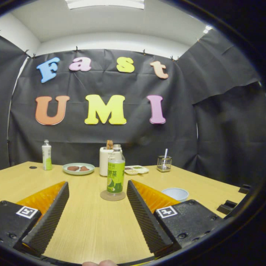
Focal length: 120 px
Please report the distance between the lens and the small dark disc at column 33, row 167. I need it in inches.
19.6 in
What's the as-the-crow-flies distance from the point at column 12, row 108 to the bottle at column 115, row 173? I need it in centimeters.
104.8 cm
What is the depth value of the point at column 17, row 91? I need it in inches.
24.3 in
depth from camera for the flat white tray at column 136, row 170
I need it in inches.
27.2 in
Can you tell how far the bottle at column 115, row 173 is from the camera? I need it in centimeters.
36.4 cm
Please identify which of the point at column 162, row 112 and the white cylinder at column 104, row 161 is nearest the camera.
The white cylinder at column 104, row 161
